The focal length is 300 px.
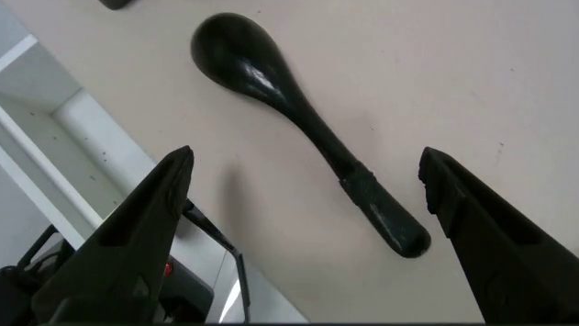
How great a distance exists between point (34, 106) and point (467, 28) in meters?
0.676

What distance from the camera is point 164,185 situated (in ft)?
0.313

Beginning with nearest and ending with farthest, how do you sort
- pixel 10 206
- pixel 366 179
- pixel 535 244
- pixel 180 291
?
1. pixel 535 244
2. pixel 366 179
3. pixel 180 291
4. pixel 10 206

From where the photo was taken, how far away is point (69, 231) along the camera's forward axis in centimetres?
38.9

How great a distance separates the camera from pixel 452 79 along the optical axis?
170 mm

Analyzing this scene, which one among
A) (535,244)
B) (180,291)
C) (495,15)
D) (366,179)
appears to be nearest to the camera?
(535,244)

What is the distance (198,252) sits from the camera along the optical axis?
0.673 meters

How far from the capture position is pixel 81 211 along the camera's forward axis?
424 millimetres

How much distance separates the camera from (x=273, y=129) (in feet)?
0.531

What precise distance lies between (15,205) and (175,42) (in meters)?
1.113

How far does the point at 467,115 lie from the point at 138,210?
0.170 meters

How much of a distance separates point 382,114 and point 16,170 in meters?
0.485

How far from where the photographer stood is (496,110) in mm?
168

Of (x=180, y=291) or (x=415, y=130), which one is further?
(x=180, y=291)

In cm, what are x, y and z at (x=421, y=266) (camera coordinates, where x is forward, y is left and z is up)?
(15.3, -6.8, -5.3)

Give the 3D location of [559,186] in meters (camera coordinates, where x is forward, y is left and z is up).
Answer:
(0.162, -0.147, -0.013)

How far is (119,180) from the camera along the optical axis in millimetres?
566

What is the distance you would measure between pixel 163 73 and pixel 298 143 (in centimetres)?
8.5

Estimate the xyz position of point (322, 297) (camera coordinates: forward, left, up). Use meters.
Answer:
(0.150, -0.017, -0.068)

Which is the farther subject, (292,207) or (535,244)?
(292,207)

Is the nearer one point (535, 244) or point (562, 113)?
point (535, 244)

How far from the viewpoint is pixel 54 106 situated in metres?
0.571

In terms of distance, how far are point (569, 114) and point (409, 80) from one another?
0.093 m
